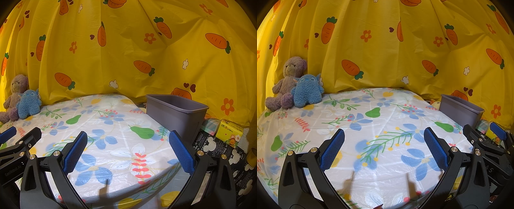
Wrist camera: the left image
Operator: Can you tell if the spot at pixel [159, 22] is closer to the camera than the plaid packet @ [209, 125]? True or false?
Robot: False.
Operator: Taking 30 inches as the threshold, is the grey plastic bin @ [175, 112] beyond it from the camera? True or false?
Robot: False.
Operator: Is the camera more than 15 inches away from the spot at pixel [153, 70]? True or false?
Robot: True.
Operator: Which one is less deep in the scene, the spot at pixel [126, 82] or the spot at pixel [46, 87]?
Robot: The spot at pixel [46, 87].
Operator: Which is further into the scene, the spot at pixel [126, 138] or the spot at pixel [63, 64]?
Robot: The spot at pixel [63, 64].
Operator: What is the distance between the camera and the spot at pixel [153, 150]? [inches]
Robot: Approximately 9.1 inches.
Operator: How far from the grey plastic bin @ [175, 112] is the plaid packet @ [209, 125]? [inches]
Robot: Approximately 10.9 inches.
